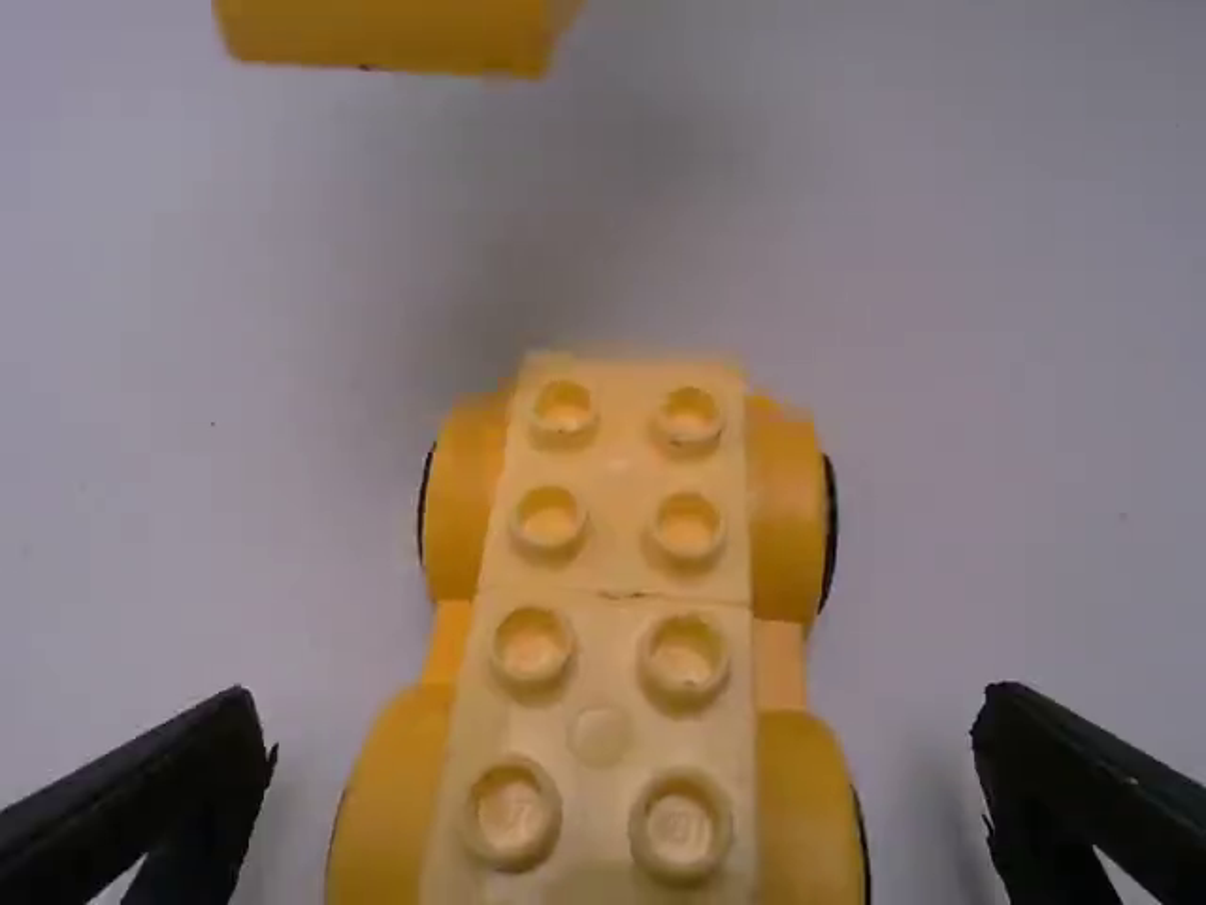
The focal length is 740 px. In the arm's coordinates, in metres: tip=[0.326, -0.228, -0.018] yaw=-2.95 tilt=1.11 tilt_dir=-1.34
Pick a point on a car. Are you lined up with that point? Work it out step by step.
Car: at (600, 660)
Going straight down, the gripper lands at: (622, 726)
Gap right in the picture ≈ -0.001 m
Gap up in the picture ≈ 0.001 m
Picture right, in the arm's axes = (cos(yaw), sin(yaw)) = (cos(-2.95), sin(-2.95)) = (-0.982, -0.190)
Picture up, in the arm's axes = (-sin(yaw), cos(yaw)) = (0.190, -0.982)
Move = gap right · picture right + gap up · picture up = -0.001 · (-0.982, -0.190) + 0.001 · (0.190, -0.982) = (0.001, -0.001) m
Target = tip + move = (0.326, -0.228) + (0.001, -0.001) = (0.327, -0.229) m
Length of the move = √(0.001² + (-0.001)²) = 0.001 m
Lined up (within 0.02 m)? 0.001 < 0.02, so yes
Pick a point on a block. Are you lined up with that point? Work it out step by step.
Block: at (385, 32)
Going straight down, the gripper lands at: (622, 726)
Gap right in the picture ≈ -0.019 m
Gap up in the picture ≈ 0.048 m
Picture right, in the arm's axes = (cos(yaw), sin(yaw)) = (cos(-2.95), sin(-2.95)) = (-0.982, -0.190)
Picture up, in the arm's axes = (-sin(yaw), cos(yaw)) = (0.190, -0.982)
Move = gap right · picture right + gap up · picture up = -0.019 · (-0.982, -0.190) + 0.048 · (0.190, -0.982) = (0.028, -0.044) m
Target = tip + move = (0.326, -0.228) + (0.028, -0.044) = (0.354, -0.272) m
Length of the move = √(0.028² + (-0.044)²) = 0.052 m
Lined up (within 0.02 m)? 0.052 ≥ 0.02, so no
